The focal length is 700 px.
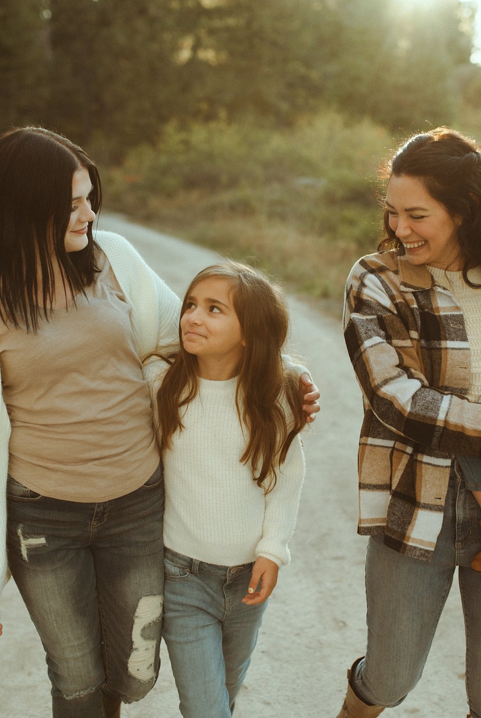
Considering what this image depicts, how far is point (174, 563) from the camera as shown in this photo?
7.08 feet

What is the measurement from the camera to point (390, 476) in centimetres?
207

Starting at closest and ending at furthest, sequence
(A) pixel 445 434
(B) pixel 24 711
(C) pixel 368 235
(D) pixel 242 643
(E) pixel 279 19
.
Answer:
(A) pixel 445 434 < (D) pixel 242 643 < (B) pixel 24 711 < (C) pixel 368 235 < (E) pixel 279 19

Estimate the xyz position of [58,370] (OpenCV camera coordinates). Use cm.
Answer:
(-52, 3, 200)

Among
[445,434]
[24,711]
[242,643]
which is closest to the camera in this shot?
[445,434]

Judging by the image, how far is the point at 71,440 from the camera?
6.62 feet

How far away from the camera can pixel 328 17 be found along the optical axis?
114 ft

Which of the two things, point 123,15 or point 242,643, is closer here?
point 242,643

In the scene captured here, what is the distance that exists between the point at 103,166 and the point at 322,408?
31.2 metres

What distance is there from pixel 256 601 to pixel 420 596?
487 millimetres

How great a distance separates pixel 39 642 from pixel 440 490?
2.23m

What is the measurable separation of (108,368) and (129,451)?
256mm

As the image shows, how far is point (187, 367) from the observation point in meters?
2.18

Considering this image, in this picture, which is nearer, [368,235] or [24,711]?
[24,711]

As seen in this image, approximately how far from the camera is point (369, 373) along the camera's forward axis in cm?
193

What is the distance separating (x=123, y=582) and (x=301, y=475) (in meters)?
0.63

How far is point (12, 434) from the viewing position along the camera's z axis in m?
2.04

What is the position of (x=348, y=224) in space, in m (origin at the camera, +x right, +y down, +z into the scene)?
(2.47, -3.07, 15.92)

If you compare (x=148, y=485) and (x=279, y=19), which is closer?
(x=148, y=485)

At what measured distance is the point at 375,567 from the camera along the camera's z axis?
216 cm

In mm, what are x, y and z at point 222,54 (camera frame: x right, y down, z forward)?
(-880, -14618, 33521)

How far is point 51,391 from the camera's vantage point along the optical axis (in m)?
2.01

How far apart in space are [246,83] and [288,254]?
22.8m
